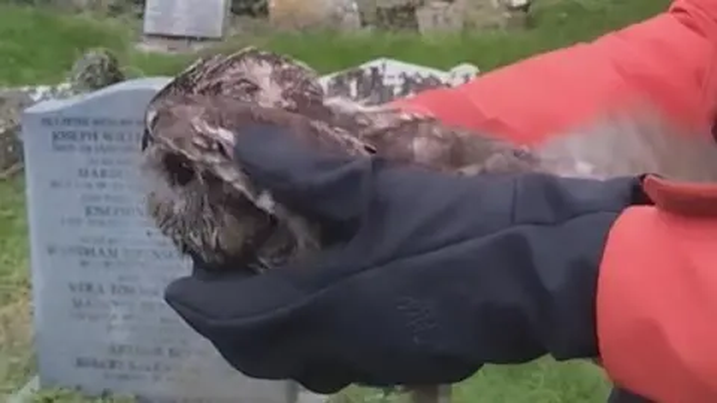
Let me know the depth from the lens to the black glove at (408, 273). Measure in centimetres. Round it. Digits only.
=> 120
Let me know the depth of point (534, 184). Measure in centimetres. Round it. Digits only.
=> 122
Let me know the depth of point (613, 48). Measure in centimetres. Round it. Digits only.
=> 156
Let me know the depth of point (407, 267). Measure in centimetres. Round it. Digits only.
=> 120
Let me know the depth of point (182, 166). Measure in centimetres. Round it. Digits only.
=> 128
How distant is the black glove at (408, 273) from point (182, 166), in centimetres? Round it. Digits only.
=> 15
